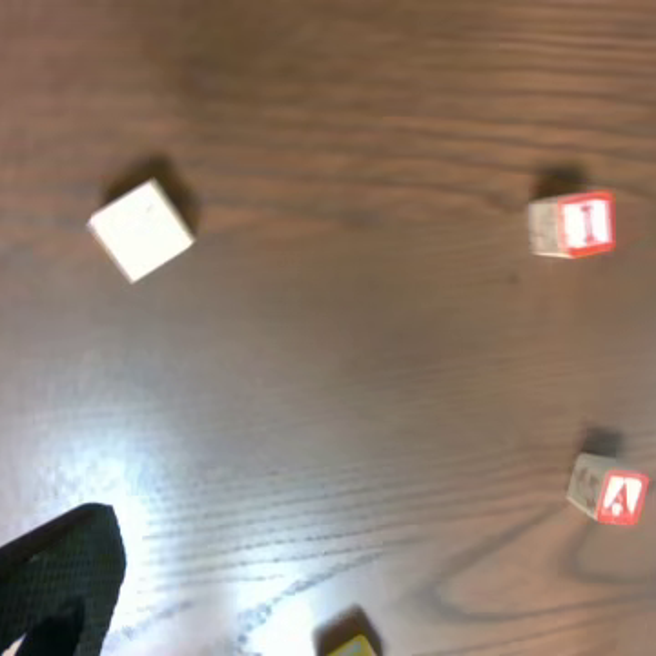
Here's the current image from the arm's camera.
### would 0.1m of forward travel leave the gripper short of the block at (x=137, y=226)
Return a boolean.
True

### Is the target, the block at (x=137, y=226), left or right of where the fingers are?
Left.

